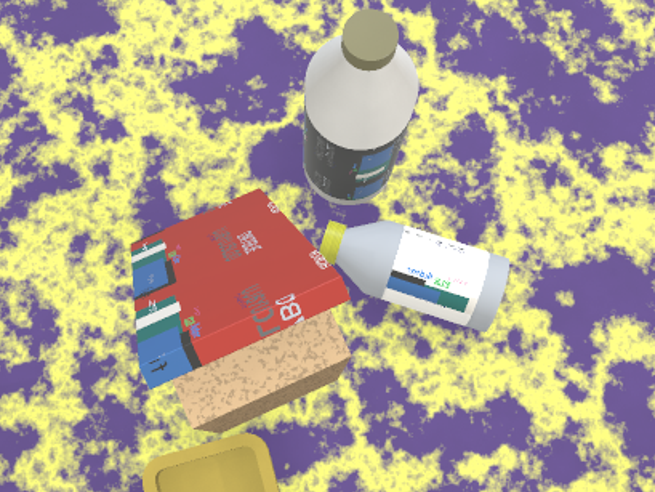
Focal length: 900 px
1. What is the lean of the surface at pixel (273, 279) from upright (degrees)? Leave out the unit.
28
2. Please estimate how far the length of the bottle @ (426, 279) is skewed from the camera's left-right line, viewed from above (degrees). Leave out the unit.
18
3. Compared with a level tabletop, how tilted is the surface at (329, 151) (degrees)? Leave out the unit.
90
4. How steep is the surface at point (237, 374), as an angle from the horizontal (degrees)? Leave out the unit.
0
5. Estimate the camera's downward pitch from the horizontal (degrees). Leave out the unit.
77
